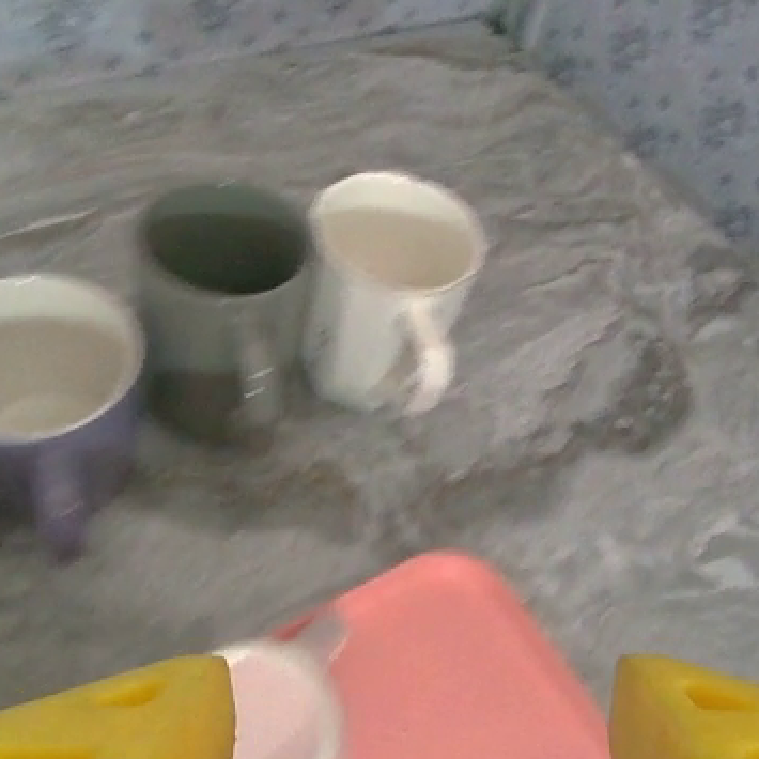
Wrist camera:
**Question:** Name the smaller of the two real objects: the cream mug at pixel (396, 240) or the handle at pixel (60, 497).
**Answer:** the handle

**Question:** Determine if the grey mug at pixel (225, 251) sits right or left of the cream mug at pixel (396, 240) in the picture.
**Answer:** left

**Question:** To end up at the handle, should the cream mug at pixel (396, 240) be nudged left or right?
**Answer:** left

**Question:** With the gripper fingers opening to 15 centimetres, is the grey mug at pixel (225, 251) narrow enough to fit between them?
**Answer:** yes

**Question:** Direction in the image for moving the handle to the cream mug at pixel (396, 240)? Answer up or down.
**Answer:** up

